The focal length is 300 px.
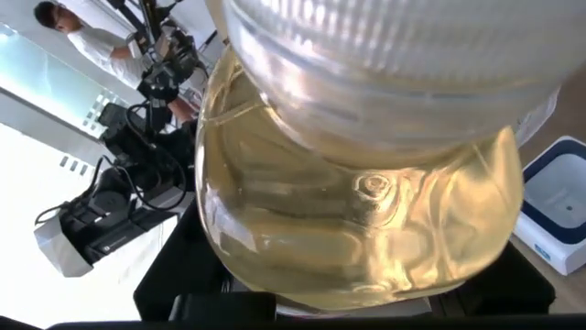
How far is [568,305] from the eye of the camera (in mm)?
308

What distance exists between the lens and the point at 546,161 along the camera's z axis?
33.4cm

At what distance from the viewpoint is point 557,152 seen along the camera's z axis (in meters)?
0.333

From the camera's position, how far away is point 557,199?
0.311 metres

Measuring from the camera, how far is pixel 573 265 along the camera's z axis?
287mm

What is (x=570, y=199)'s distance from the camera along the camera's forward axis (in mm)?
303

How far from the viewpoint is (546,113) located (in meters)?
0.381

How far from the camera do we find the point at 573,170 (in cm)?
31.2

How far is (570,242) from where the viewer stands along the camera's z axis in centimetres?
28.7
